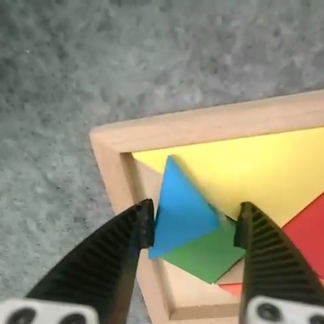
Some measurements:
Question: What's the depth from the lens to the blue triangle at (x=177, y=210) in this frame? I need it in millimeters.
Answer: 119 mm.

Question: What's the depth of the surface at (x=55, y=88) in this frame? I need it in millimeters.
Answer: 118 mm.

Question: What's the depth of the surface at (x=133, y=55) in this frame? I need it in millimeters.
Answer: 109 mm.

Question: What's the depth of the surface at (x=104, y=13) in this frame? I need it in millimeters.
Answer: 104 mm.

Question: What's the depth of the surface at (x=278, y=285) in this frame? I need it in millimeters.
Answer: 81 mm.

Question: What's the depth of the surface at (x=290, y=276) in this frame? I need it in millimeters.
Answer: 84 mm.

